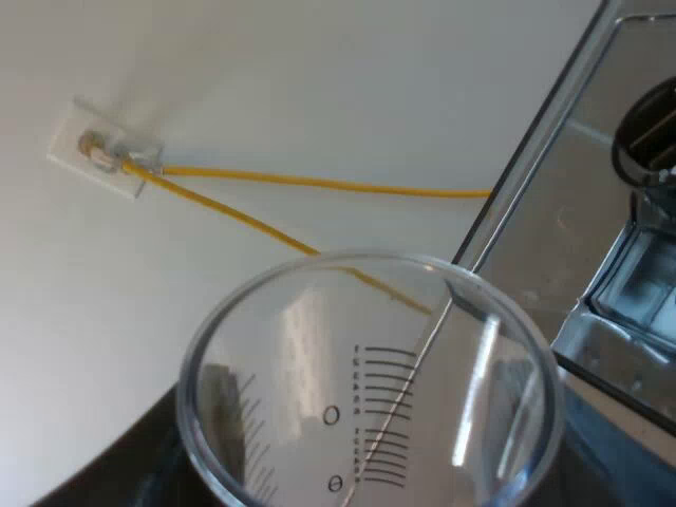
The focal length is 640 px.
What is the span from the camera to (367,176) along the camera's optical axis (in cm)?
93.6

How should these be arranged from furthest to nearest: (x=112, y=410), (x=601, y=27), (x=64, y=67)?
(x=112, y=410), (x=64, y=67), (x=601, y=27)

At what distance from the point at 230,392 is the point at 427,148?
885 millimetres

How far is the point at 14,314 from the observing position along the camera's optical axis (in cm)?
80.3

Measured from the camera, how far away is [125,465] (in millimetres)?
82

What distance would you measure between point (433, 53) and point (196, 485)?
36.24 inches

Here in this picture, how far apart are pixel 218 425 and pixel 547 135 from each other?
0.14 metres

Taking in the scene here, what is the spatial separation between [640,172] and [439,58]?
2.714ft

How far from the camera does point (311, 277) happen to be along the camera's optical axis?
0.11 m

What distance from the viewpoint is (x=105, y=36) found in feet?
2.54

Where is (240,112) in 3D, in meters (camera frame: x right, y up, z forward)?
(-0.141, 0.208, 0.852)

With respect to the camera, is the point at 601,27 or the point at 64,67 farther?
the point at 64,67

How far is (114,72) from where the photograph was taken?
78.8 centimetres

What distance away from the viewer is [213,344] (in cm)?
10.2

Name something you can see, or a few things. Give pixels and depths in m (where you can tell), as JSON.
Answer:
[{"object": "small pale plug", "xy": [100, 146], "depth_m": 0.792}, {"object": "plain cream-coloured painted wall", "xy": [318, 74], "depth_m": 0.880}, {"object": "measuring glass", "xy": [370, 391]}]

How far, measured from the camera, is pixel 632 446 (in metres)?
0.09

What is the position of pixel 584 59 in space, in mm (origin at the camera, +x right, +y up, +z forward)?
(71, 63, 193)

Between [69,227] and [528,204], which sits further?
[69,227]
